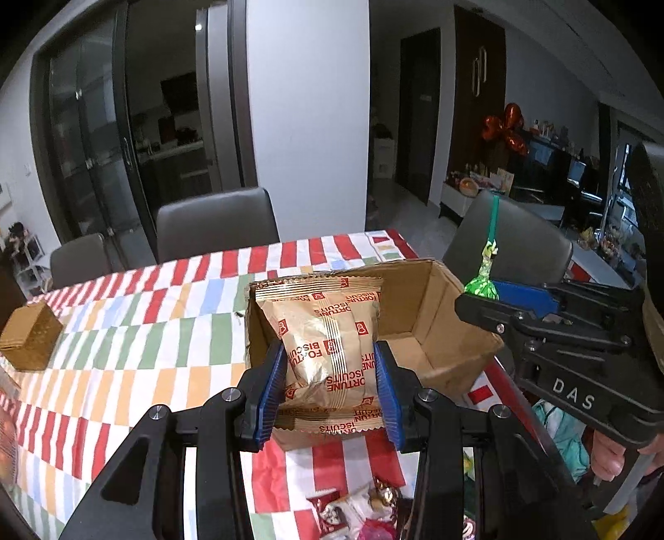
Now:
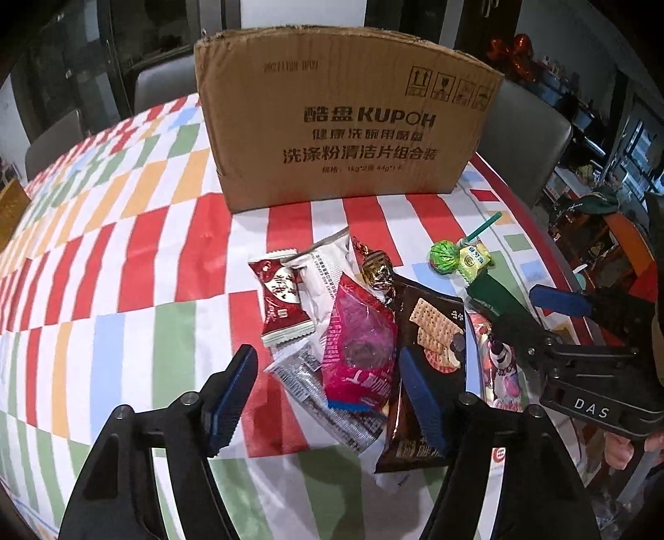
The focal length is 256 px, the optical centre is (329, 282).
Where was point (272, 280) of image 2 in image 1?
[323, 511]
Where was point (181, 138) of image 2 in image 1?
[217, 336]
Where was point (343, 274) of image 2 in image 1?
[366, 519]
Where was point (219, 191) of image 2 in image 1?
hidden
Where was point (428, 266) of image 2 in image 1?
hidden
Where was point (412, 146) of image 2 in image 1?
hidden
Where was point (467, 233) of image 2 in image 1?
hidden
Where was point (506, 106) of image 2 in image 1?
[509, 234]
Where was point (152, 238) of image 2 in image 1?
hidden
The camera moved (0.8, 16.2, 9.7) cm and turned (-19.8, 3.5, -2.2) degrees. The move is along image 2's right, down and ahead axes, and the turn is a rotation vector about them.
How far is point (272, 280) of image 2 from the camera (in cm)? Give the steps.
In image 1: (323, 511)
Lens distortion: too large to triangulate
Depth by eye ≈ 15.7 cm
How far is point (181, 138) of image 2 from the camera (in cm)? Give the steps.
In image 1: (217, 336)
Lens distortion: too large to triangulate
Depth by eye ≈ 29.1 cm
